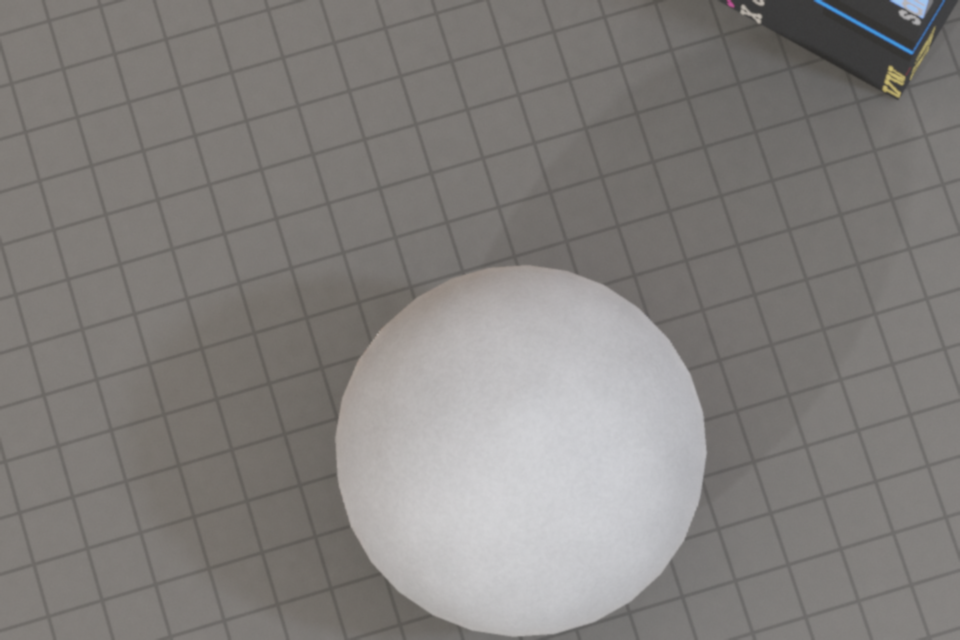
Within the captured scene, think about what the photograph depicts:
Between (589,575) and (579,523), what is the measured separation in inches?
0.46

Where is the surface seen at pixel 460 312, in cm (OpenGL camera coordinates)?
(-0.3, 0.1, -66.7)

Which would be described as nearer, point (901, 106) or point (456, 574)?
point (456, 574)

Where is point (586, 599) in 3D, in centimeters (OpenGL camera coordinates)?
(1.9, -4.9, -66.8)

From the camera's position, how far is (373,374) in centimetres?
67.1

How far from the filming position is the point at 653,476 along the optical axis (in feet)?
2.174

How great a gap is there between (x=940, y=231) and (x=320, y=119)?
122 mm

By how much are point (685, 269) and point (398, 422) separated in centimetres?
9.2

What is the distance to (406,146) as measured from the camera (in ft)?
2.421

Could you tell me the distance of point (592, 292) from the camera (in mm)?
674

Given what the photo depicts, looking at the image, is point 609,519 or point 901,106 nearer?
point 609,519

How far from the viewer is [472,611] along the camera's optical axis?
670mm

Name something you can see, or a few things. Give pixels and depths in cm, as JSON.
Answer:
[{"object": "ball", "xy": [520, 451], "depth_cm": 65.3}]

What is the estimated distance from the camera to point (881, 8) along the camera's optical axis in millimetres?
702

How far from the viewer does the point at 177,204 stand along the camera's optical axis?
2.411 ft

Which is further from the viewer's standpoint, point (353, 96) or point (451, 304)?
point (353, 96)

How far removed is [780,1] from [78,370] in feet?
0.496

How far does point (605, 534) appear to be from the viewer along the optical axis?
66.0 cm
